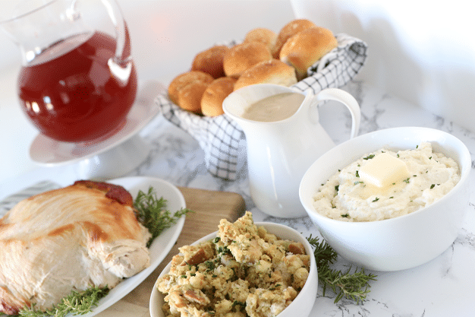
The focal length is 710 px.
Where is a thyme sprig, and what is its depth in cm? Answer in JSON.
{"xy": [34, 313], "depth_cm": 88.9}
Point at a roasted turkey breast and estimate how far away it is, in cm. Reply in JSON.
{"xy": [64, 246], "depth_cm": 89.8}
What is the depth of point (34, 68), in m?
1.068
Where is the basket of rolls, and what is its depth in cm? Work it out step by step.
Pixel: (253, 66)
Edges: (171, 122), (346, 34)
Apparent span = sqrt((346 - 171)^2 + (122 - 34)^2) = 196 px
Physical span: about 29.1 cm
Depth = focal length * physical span / apparent span = 710 * 29.1 / 196 = 105.4 cm
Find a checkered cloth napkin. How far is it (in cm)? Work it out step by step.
Pixel: (227, 129)
Edges: (198, 141), (366, 49)
Apparent span = sqrt((366 - 198)^2 + (141 - 49)^2) = 192 px
Physical span: about 28.2 cm
Depth = focal length * physical span / apparent span = 710 * 28.2 / 192 = 104.3 cm
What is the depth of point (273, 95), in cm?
93.8
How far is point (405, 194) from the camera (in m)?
0.765
